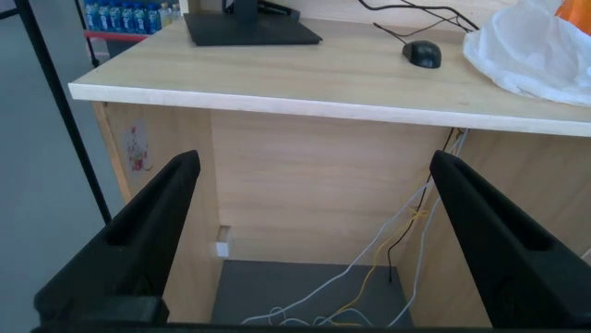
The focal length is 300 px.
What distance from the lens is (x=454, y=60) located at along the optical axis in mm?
537

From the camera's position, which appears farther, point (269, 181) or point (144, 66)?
point (269, 181)

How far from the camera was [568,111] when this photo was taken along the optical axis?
0.381 meters

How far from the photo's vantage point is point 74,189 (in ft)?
4.765

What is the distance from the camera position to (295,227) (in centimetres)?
115.6

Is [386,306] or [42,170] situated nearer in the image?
[386,306]

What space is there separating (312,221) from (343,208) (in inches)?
5.13

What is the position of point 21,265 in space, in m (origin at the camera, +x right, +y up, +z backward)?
(-1.095, -0.368, -1.182)

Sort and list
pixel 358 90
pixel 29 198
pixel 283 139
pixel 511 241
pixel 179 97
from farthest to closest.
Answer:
pixel 29 198 → pixel 283 139 → pixel 358 90 → pixel 179 97 → pixel 511 241

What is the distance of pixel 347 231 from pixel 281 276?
12.75 inches

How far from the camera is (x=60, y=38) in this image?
6.107ft

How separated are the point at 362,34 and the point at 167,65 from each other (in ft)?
1.391

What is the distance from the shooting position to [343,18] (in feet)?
2.397

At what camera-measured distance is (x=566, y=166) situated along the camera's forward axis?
22.76 inches

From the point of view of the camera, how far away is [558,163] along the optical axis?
0.595 meters

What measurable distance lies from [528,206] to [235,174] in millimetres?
787

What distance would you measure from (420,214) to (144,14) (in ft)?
5.718

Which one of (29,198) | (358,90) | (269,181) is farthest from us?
(29,198)

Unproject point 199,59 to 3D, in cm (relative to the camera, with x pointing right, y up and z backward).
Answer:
(-13.7, 15.8, -41.9)

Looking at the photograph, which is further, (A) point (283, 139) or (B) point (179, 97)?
(A) point (283, 139)

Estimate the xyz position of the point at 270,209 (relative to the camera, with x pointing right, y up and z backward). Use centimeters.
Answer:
(-10.0, -13.4, -109.8)

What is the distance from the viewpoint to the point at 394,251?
1.228m

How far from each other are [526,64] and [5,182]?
200.6cm
